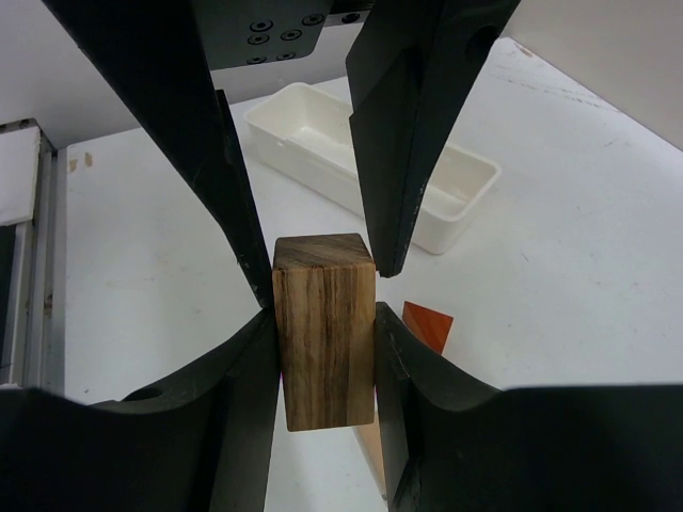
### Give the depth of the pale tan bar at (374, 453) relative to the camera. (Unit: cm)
About 29.4cm

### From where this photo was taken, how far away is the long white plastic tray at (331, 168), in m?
About 0.421m

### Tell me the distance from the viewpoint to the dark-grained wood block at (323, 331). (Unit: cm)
About 13.0cm

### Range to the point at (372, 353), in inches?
About 5.3in

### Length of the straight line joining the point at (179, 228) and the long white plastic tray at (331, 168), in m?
About 0.175m

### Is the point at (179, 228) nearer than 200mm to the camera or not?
Nope

